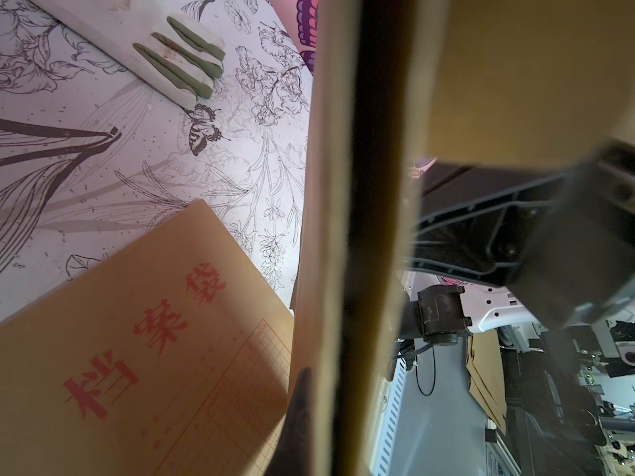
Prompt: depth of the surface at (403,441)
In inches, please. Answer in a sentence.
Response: In camera coordinates, the surface at (403,441) has a depth of 18.7 in.

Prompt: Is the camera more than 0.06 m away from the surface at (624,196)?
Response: yes

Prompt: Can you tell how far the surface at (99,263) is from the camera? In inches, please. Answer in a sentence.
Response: Along the camera's viewing axis, the surface at (99,263) is 9.3 in out.

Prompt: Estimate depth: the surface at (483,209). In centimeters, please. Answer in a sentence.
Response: The distance from the camera to the surface at (483,209) is 10.6 cm.

